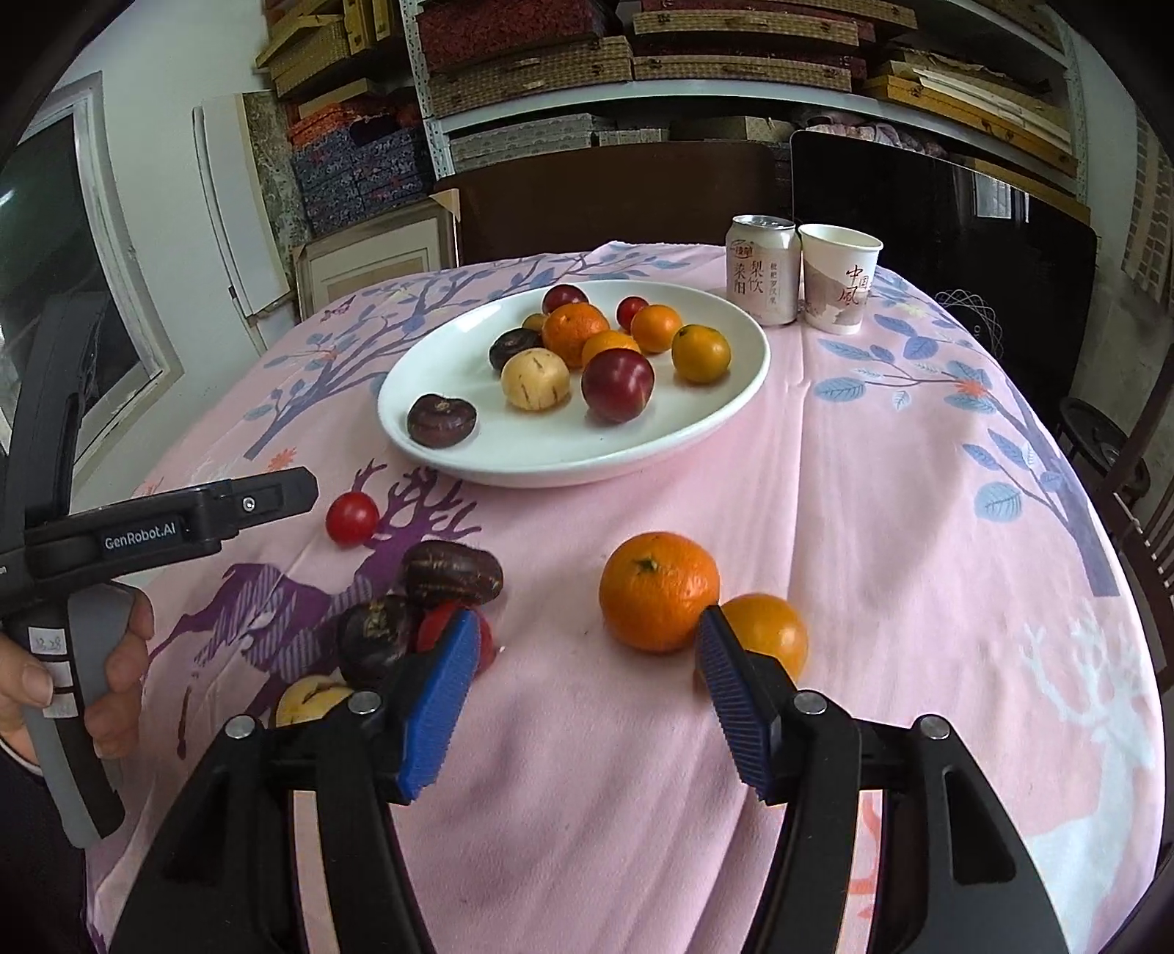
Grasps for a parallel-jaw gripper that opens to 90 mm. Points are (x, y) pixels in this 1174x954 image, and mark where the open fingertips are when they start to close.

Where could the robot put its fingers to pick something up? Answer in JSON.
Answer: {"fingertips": [[564, 434], [668, 376]]}

